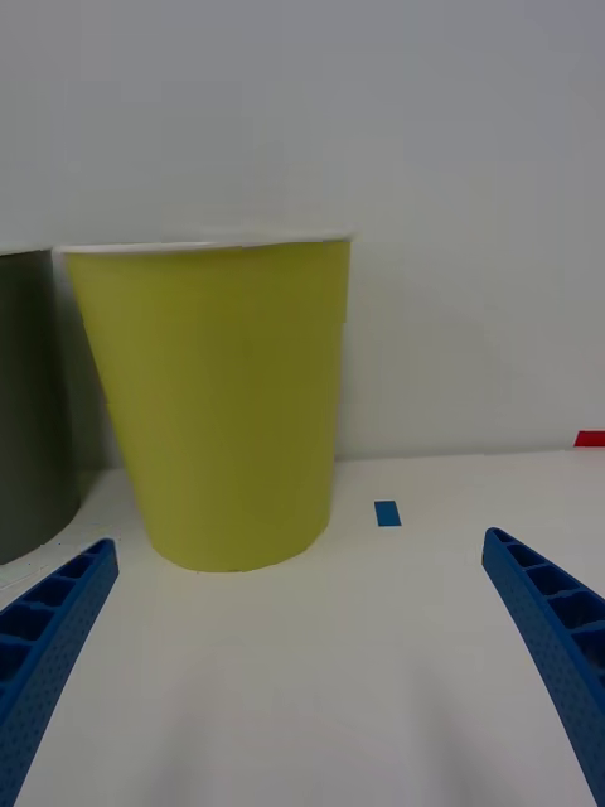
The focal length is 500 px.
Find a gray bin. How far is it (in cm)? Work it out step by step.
Pixel: (38, 488)
Opposite edges: (39, 251), (39, 544)
Apparent size = 544 - 251 = 293 px
Physical size ≈ 23.1 cm
Depth = focal length · physical size / apparent size = 500 · 23.1 / 293 = 39.4 cm
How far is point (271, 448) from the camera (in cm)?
33.2
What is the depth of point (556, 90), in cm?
40.0
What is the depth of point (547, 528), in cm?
39.8
